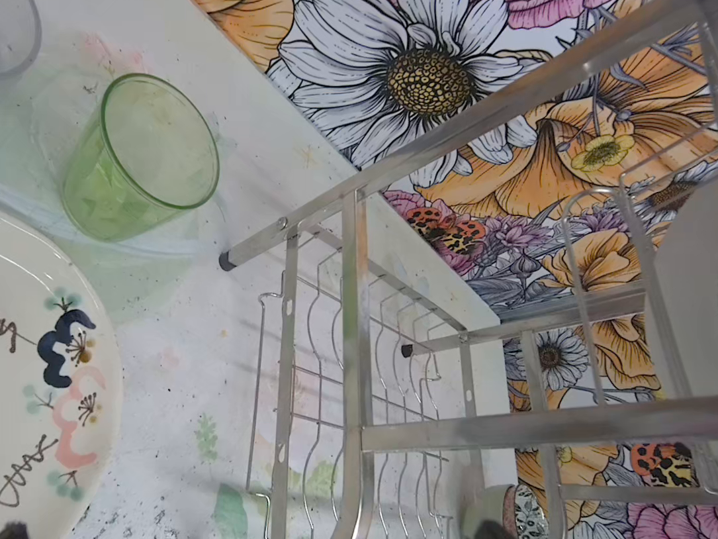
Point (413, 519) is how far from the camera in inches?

Somewhere near 20.9 inches.

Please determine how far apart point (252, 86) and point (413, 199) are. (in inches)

Best guess: 12.9 inches.

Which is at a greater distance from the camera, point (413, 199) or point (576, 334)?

The more distant is point (576, 334).

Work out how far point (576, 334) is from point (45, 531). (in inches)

~37.1 inches

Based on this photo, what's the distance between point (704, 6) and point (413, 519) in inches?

Just about 19.1 inches.

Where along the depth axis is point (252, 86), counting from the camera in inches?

19.8 inches, roughly.

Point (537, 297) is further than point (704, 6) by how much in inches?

Around 29.5 inches deeper.

